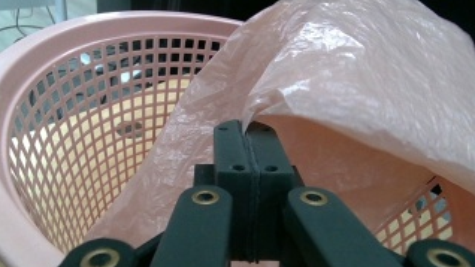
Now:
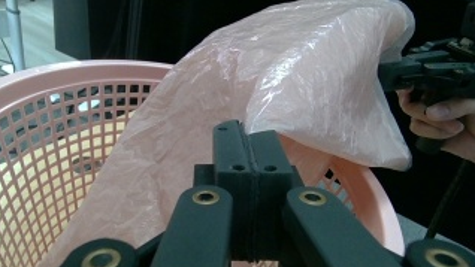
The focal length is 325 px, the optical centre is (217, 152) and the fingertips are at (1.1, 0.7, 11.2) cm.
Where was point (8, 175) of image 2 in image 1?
[57, 135]
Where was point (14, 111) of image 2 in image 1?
[60, 66]
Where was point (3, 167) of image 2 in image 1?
[52, 127]
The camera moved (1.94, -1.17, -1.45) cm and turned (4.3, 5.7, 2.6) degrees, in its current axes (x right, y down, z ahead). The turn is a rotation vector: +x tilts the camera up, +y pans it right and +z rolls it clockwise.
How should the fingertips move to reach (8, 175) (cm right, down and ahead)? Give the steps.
In image 1: (57, 135)
Lens distortion: small
Corrected for the turn = (57, 135) rotated by (-4.3, -5.7, -2.6) degrees = (15, 168)
Disparity in x = 15 - 8 = 7 px, too small to triangulate
Depth ≈ 23.4 cm
Right of the camera ≈ -15.3 cm
Down from the camera ≈ 1.6 cm
Offset = (right, down, depth) - fingertips = (-15.3, 1.6, 23.4) - (1.1, 0.7, 11.2) = (-16.4, 0.9, 12.2) cm
Is that point where the fingertips would close? no
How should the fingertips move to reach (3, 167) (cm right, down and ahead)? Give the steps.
In image 1: (52, 127)
Lens distortion: small, but the shift is too small to rely on once the turn is undone
Depth ≈ 22.9 cm
Right of the camera ≈ -15.3 cm
Down from the camera ≈ 1.1 cm
Offset = (right, down, depth) - fingertips = (-15.3, 1.1, 22.9) - (1.1, 0.7, 11.2) = (-16.4, 0.4, 11.7) cm
Is that point where the fingertips would close? no
